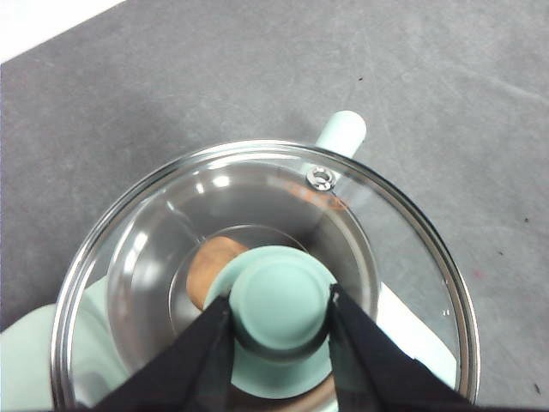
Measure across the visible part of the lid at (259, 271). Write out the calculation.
Real size ≈ 15.4 cm
Edges: (67, 275), (456, 267)
Apparent size = √((456 − 67)² + (275 − 267)²) = 389 px
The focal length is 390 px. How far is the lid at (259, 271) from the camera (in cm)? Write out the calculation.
Distance = focal length × real size / apparent size = 390 × 15.4 / 389 = 15.4 cm
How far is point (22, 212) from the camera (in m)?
0.38
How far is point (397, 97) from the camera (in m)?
0.47
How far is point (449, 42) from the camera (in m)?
0.51
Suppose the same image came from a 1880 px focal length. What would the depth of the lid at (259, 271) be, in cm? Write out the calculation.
Distance = focal length × real size / apparent size = 1880 × 15.4 / 389 = 74.4 cm
